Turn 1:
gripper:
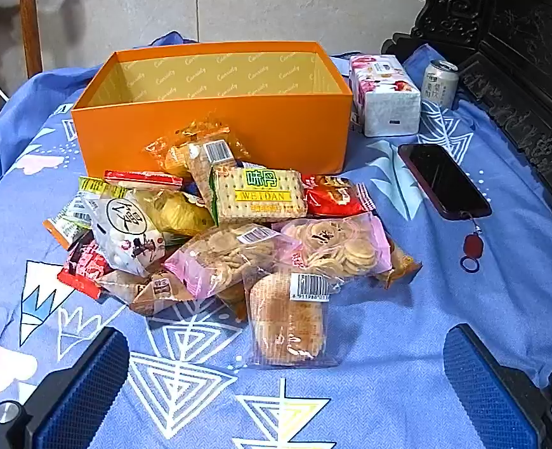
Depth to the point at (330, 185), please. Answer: 0.429 meters.
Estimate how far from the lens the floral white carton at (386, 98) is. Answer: 0.542 meters.
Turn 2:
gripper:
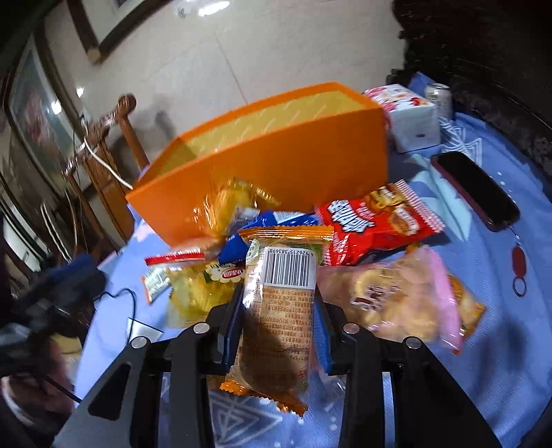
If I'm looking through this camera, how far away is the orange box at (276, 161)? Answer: 0.209 meters.
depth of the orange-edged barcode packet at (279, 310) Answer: 0.101 meters.
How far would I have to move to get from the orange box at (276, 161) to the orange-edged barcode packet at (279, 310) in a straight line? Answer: 0.155 meters.
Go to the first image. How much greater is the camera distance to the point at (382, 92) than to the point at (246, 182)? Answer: 0.176 meters.
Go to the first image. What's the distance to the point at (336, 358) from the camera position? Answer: 0.319 meters.
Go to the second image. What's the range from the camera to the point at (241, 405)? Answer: 0.137 meters.
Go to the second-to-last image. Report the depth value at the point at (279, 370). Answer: 0.304 meters.
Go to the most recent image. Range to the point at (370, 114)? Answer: 0.167 meters.
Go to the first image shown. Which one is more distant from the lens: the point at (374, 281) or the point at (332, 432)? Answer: The point at (374, 281).
